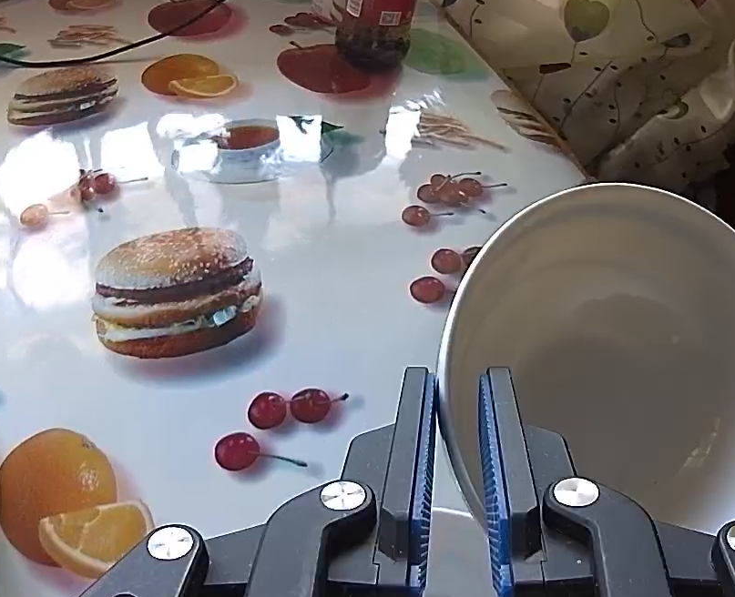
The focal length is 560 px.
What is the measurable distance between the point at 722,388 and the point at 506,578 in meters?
0.118

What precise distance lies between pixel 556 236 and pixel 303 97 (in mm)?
314

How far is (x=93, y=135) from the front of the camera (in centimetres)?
35.1

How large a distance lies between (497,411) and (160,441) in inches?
7.53

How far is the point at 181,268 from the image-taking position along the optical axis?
300mm

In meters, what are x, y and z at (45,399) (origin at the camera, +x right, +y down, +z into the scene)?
(-0.160, 0.052, 0.241)

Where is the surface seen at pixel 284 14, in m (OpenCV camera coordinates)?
(-0.089, -0.274, 0.493)

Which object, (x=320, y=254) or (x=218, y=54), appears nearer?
(x=320, y=254)

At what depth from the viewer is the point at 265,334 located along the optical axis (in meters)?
0.285

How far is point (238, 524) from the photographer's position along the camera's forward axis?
0.227 metres

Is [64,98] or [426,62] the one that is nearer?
[64,98]

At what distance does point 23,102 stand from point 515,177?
38.9 cm

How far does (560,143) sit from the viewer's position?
0.429 meters

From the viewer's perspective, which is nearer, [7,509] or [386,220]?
[7,509]

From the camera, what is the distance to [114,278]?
289mm

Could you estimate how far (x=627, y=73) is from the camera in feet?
1.759

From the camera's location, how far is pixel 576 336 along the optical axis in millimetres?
154

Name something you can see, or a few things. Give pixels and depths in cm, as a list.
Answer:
- smooth white bowl [628,343]: 15.5 cm
